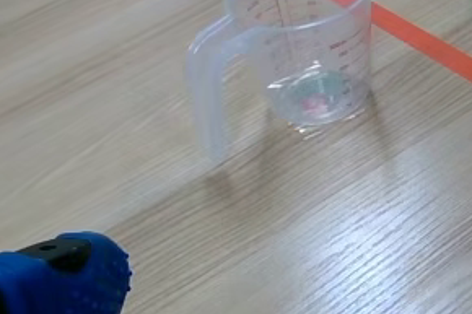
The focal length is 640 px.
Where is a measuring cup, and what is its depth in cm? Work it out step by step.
Position in the image: (301, 39)
Opposite edges: (187, 80), (369, 16)
Apparent size = sqrt((369 - 187)^2 + (80 - 16)^2) = 193 px
True size ≈ 11.5 cm
Distance from the camera = focal length * true size / apparent size = 640 * 11.5 / 193 = 38.1 cm
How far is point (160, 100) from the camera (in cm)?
47.9
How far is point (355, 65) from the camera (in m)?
0.407
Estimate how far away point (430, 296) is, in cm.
33.5
